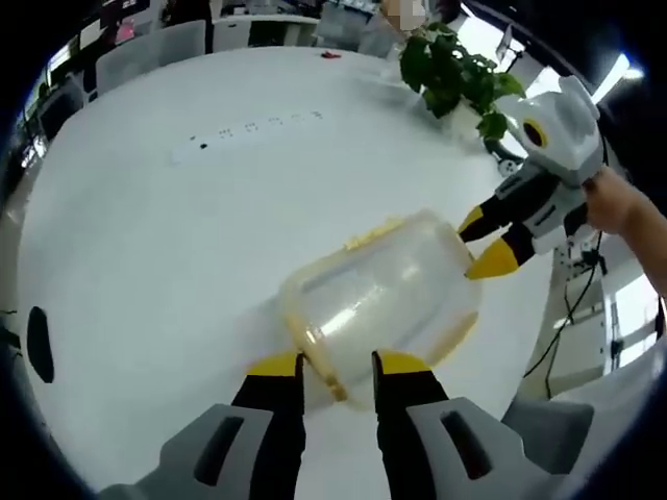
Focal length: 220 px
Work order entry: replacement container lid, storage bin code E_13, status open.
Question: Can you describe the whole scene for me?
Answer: A clear plastic container with yellowish edges sits on a white table, with black, grey and yellow gripper fingers reaching in from the bottom. Another similar gripper, held by a person's hand, touches the container from the right. A leafy green plant, a long white strip and some office furniture can be seen farther back.

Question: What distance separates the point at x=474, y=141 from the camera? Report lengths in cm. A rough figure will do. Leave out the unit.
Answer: 58

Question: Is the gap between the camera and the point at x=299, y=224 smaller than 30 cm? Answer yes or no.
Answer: yes

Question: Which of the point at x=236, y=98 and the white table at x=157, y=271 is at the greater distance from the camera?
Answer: point at x=236, y=98

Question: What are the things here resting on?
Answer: They are resting on a smooth white table in what looks like an office.

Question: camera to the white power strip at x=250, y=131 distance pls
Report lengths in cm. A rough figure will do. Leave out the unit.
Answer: 28

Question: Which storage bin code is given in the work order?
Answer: The storage bin code is E_13.

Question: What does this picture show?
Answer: It shows two yellow-tipped grippers at a clear plastic container on a white table, with a green plant nearby.

